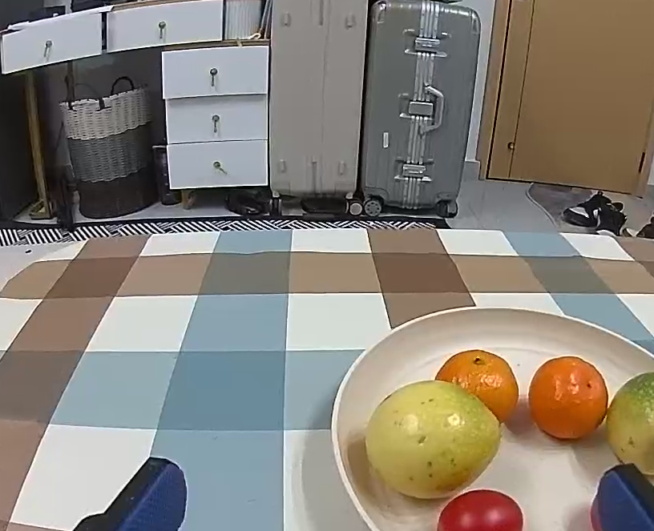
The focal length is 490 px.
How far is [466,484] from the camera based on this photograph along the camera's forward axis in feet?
0.67

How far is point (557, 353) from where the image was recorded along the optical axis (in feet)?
1.04

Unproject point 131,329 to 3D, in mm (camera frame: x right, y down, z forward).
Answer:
(-153, 46, 361)

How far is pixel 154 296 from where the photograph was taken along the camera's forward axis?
404 millimetres

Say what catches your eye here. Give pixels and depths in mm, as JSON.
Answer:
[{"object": "plate", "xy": [532, 331], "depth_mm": 326}]

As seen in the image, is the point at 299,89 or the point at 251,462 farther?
the point at 299,89

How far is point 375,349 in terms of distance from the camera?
288 millimetres

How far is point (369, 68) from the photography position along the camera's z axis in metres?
1.79

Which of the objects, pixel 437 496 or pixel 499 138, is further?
pixel 499 138

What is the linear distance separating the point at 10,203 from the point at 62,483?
2609 millimetres

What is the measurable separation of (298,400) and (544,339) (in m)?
0.18

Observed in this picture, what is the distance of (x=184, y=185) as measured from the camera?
6.931 feet

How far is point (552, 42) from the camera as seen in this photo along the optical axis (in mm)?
2395

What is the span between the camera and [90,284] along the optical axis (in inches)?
16.64

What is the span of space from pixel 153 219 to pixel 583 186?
8.221 feet

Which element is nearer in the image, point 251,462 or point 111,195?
point 251,462

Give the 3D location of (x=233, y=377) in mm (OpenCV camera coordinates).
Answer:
(-62, 72, 314)

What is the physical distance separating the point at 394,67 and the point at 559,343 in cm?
167.5
